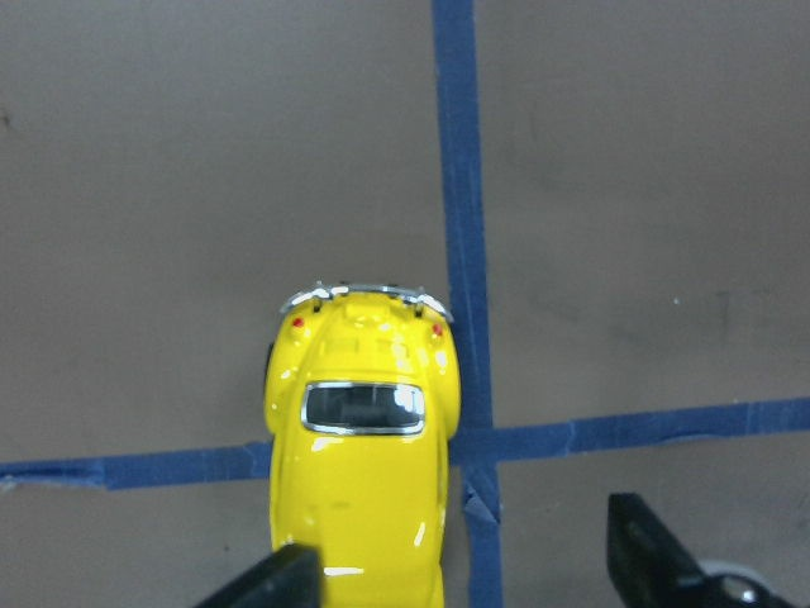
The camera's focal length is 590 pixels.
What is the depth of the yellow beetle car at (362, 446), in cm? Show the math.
Actual size ≈ 3.8 cm
Opposite edges: (274, 444), (447, 448)
Apparent size = √((447 - 274)² + (448 - 444)²) = 173 px
Distance = focal length · actual size / apparent size = 590 · 3.8 / 173 = 13.0 cm
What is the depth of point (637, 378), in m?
0.16
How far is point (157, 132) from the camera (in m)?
0.14
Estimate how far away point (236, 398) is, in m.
0.16
